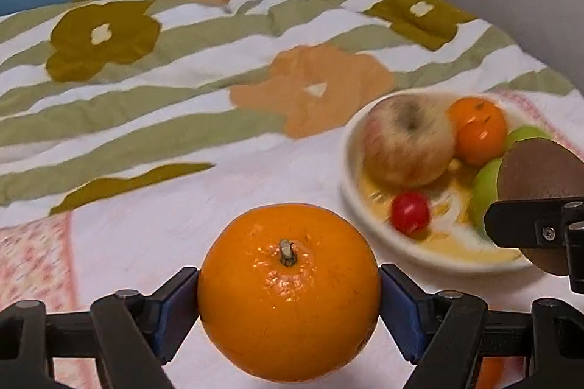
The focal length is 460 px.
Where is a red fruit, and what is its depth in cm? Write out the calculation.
Position in the image: (411, 210)
Endpoints: (390, 213), (430, 213)
Span in the image = 430 - 390 = 40 px
Real span: about 2.8 cm
Depth = focal length * real span / span in the image = 460 * 2.8 / 40 = 32.2 cm
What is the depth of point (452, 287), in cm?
29.5
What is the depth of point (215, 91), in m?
0.766
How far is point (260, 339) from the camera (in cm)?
12.1
